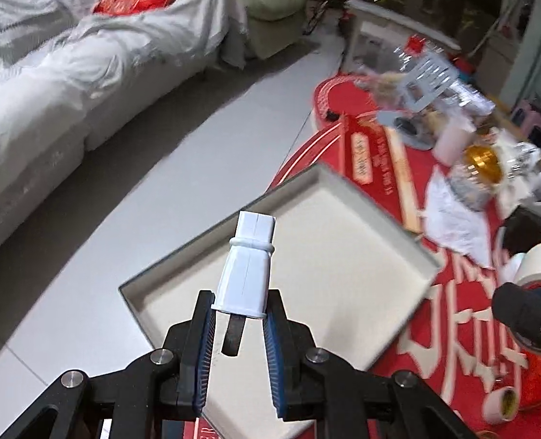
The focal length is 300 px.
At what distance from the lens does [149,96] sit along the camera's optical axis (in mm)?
973

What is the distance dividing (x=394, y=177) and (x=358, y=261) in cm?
18.2

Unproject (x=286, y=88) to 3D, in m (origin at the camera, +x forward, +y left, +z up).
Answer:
(1.579, -0.104, 0.749)

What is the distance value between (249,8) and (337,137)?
1203 millimetres

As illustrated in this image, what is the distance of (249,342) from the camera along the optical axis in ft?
0.864

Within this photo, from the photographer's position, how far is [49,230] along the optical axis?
2.468ft

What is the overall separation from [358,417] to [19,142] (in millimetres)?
766

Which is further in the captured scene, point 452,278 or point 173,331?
point 452,278

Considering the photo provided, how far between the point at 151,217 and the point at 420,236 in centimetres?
75.6

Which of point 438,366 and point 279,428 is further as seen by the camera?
point 438,366

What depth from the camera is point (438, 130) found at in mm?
614

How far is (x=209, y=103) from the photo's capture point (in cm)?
133.2

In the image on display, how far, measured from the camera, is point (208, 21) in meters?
1.042

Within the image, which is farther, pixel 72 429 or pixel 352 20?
pixel 352 20

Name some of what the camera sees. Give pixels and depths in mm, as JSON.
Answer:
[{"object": "tray", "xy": [346, 297], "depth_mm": 311}, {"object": "floor", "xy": [157, 166], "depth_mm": 1005}, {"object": "white plug", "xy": [248, 270], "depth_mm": 102}]

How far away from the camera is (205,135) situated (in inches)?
45.95

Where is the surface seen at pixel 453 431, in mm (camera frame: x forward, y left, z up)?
(47, -46, -49)

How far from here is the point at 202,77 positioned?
1498 millimetres
